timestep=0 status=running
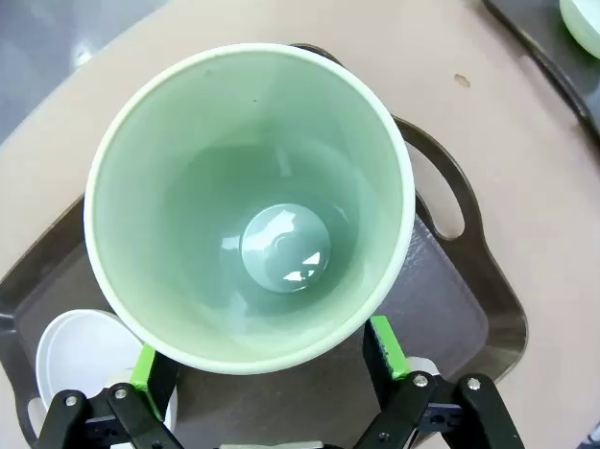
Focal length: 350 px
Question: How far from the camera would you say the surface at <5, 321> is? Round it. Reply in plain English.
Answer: Depth: 24 cm.

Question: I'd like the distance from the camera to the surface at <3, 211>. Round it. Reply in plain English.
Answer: About 26 cm from the camera.

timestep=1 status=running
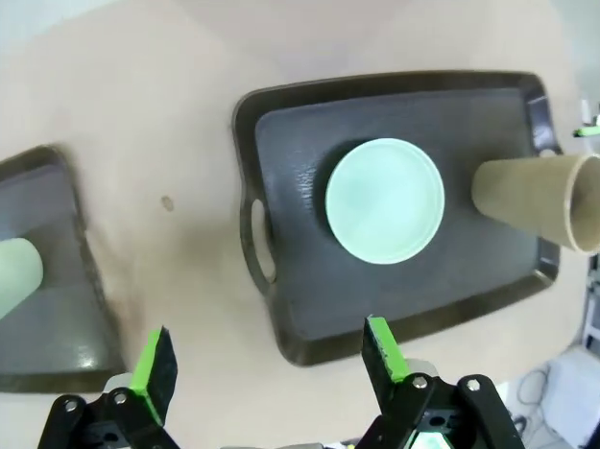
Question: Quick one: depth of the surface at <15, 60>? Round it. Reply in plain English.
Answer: About 28 cm.

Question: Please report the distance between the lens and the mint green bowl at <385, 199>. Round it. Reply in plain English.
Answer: About 31 cm.

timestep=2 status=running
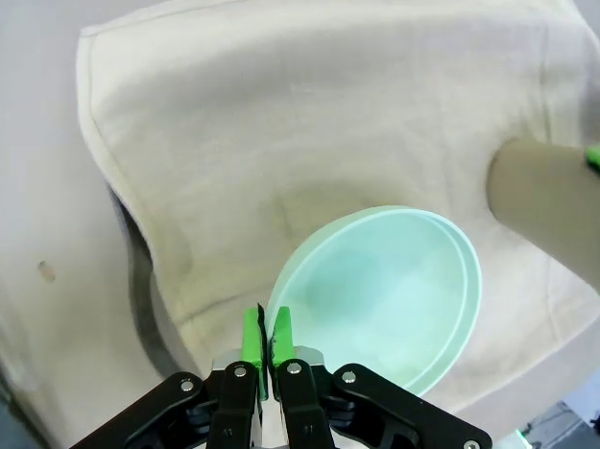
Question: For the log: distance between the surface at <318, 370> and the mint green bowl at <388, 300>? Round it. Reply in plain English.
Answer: I'd say 7 cm.

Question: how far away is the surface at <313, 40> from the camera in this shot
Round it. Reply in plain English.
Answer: Approximately 17 cm.

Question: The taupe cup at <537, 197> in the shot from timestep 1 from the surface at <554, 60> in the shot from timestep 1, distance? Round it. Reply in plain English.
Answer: Roughly 30 cm.

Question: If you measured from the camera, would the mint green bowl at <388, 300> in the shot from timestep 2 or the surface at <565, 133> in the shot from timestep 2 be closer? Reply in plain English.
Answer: The mint green bowl at <388, 300> in the shot from timestep 2 is closer to the camera.

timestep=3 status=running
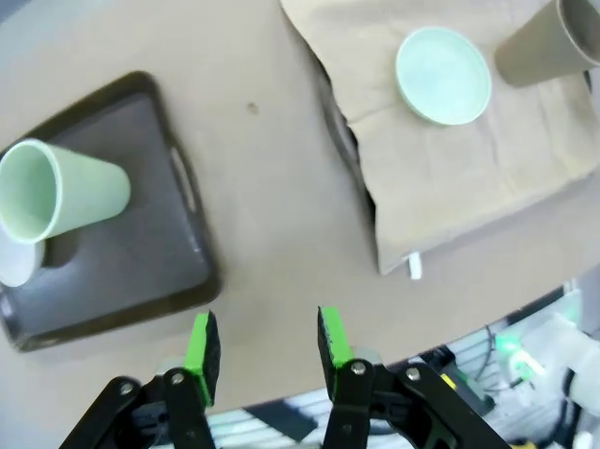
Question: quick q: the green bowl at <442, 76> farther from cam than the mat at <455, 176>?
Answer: No.

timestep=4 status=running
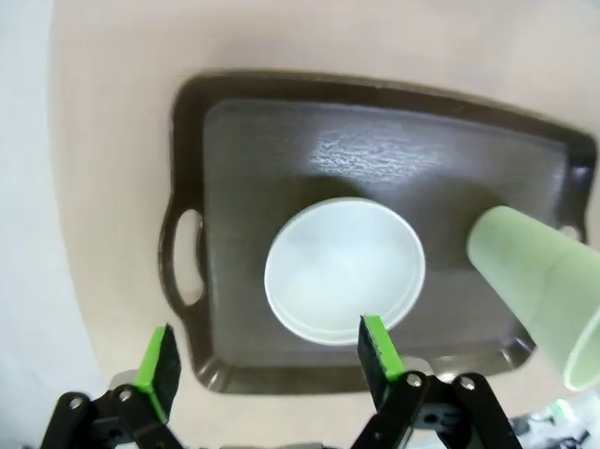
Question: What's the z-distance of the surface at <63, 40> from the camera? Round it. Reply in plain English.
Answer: Close to 21 cm.

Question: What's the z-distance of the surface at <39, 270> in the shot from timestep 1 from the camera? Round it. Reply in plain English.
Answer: Depth: 31 cm.

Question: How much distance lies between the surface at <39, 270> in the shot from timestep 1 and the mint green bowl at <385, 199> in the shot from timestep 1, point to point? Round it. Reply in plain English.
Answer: My estimate is 38 cm.

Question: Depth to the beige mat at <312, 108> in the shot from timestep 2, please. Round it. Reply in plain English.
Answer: Maybe 19 cm.

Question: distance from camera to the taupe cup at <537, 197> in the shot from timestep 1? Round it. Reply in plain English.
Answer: Roughly 25 cm.

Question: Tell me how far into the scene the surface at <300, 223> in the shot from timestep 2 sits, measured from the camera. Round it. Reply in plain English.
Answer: About 20 cm from the camera.

